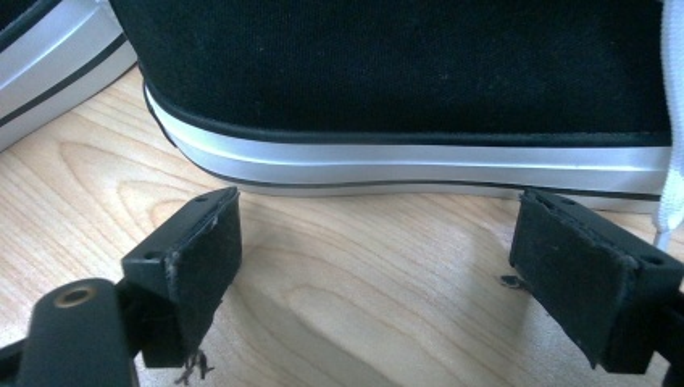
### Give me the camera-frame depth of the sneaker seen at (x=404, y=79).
Maybe 3.1 inches.

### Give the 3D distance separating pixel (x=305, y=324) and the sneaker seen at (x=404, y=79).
Close to 2.7 inches.

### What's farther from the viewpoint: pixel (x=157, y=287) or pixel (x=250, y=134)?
I think pixel (x=250, y=134).

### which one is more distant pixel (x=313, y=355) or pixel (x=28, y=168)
Looks like pixel (x=28, y=168).

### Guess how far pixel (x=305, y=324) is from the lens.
I'd estimate 3.7 inches.

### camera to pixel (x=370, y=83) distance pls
Estimated at 3.1 inches.

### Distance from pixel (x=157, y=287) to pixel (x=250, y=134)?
My estimate is 1.6 inches.

